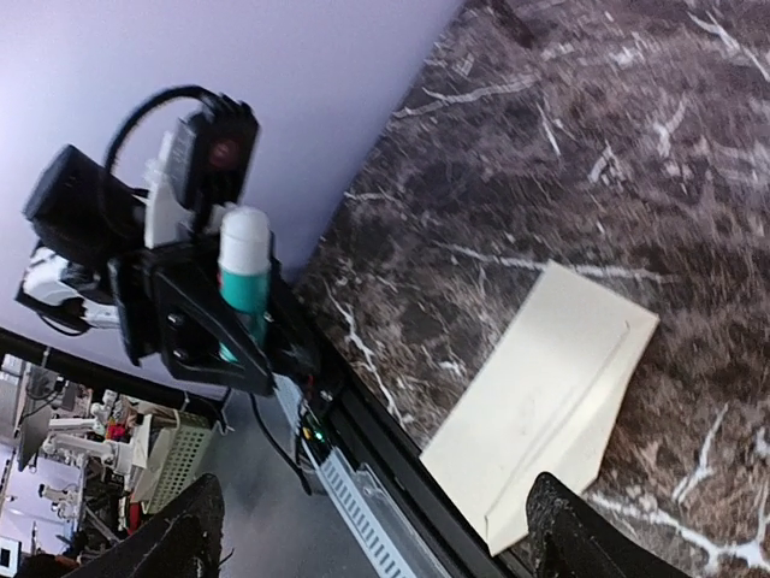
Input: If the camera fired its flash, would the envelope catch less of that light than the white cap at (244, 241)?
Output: yes
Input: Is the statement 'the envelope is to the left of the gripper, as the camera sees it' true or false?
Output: false
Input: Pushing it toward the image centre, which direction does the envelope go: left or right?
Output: left
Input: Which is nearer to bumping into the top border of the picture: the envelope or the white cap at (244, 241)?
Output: the white cap
